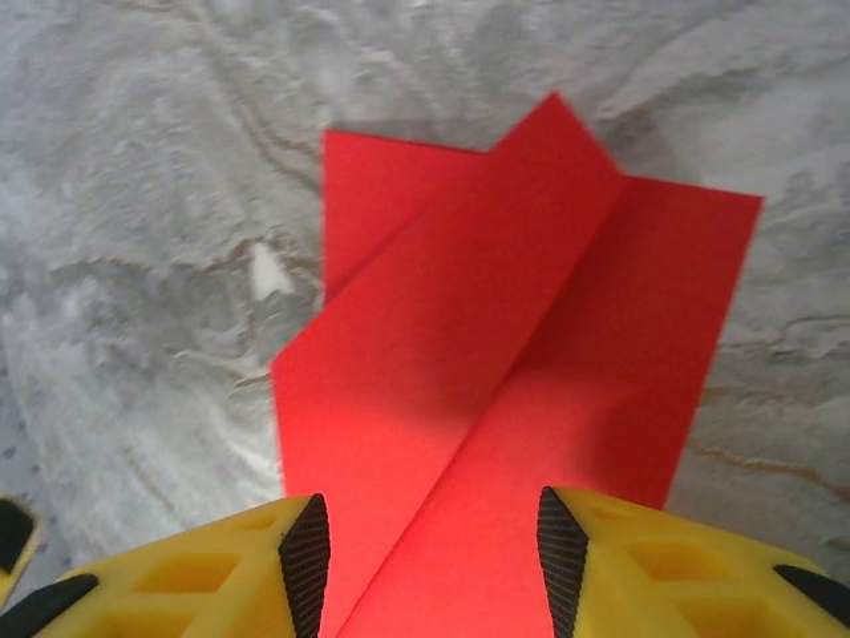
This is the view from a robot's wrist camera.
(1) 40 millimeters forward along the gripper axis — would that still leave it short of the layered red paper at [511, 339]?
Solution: no
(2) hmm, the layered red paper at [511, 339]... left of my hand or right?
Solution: Hmm, right.
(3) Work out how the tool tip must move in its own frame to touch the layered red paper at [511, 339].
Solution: It's 15 millimeters right, 26 millimeters up and 19 millimeters forward.
